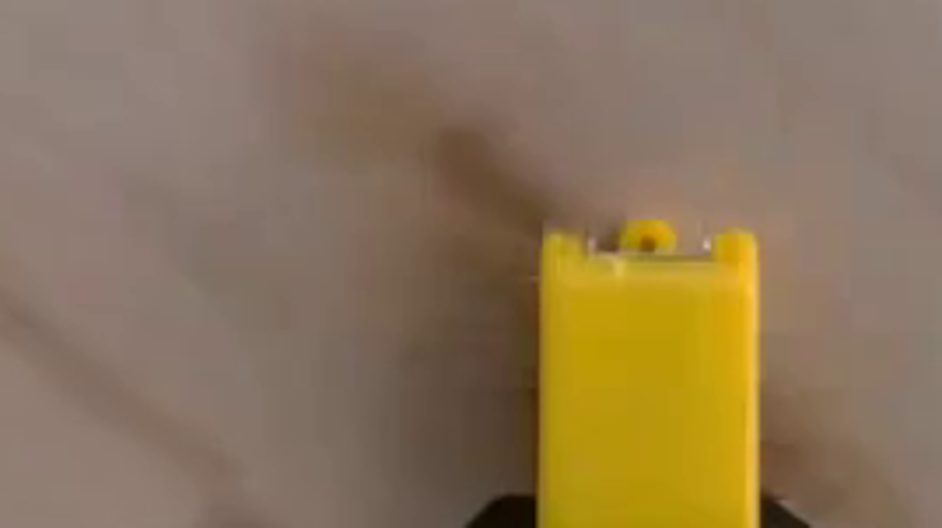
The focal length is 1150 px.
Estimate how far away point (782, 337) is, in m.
0.11
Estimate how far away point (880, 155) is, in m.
0.10
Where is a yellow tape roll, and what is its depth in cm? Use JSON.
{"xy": [642, 305], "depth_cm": 9.2}
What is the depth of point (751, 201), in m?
0.10
